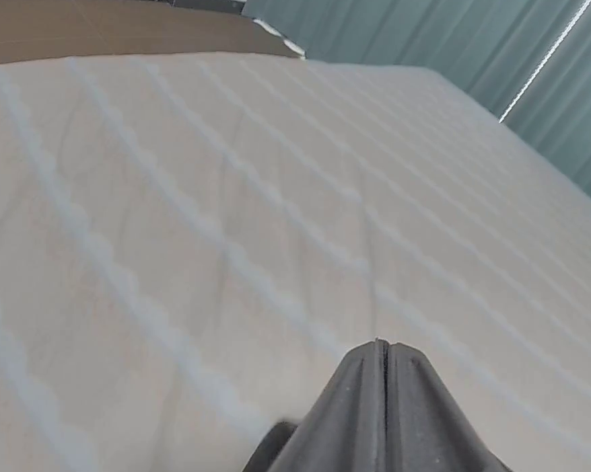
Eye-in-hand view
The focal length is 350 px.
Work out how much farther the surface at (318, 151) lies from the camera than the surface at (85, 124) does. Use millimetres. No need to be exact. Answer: 126 mm
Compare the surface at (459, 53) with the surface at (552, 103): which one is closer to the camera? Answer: the surface at (552, 103)
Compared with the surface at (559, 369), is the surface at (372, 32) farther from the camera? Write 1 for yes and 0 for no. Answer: 1
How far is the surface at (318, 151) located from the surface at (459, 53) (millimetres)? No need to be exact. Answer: 1384 mm
